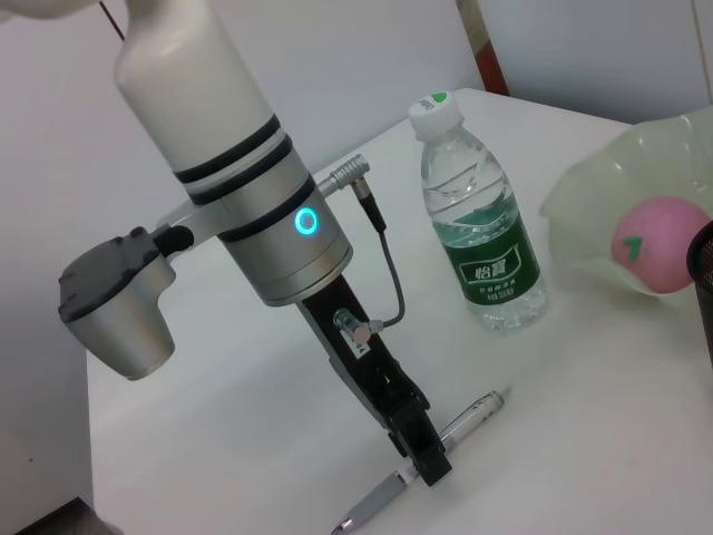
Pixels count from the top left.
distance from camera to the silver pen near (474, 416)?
0.44 m

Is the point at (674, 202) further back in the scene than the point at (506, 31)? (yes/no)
no

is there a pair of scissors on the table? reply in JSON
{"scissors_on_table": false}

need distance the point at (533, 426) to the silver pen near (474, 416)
0.04 m

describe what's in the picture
A white and silver robot arm with a black gripper is over a pen on a white table, with a water bottle and a pale bowl holding a pink round item nearby.

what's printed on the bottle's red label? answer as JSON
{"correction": "the bottle's label is green, not red", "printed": "white Chinese characters"}

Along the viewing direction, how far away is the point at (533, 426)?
0.42 m

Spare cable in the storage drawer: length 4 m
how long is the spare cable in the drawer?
The spare cable is 4 m long.

